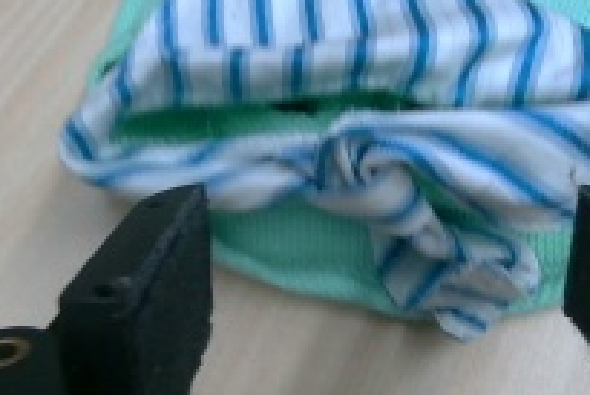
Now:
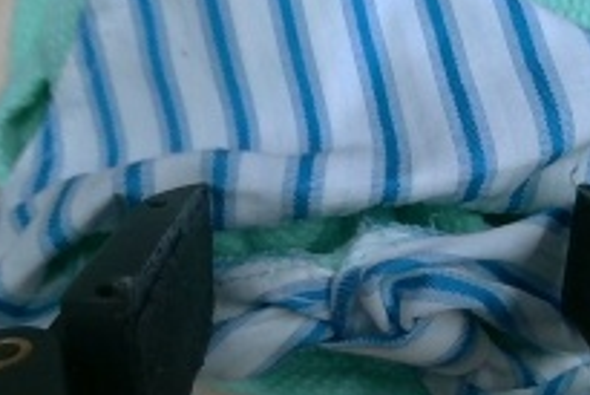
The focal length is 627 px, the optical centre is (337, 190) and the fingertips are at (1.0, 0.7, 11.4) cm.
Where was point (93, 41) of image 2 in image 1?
[171, 6]
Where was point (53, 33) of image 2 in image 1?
[146, 19]
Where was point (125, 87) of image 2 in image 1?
[186, 35]
